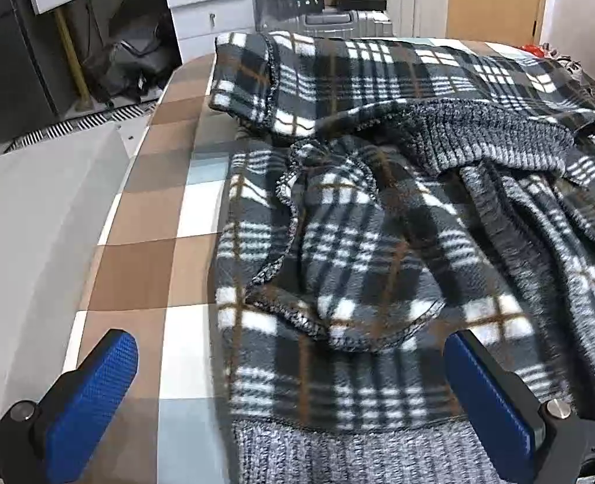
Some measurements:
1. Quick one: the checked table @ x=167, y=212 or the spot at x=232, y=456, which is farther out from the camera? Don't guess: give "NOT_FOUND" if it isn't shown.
The checked table @ x=167, y=212.
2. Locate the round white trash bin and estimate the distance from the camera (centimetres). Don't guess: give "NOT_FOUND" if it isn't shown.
NOT_FOUND
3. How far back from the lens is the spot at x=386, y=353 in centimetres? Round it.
About 19 centimeters.
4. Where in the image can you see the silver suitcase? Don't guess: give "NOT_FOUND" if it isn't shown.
x=331, y=22
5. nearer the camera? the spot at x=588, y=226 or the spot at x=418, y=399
The spot at x=418, y=399.
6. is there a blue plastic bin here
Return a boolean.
False
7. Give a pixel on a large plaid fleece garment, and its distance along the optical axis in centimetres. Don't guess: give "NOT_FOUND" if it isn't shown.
x=407, y=206, 24 centimeters
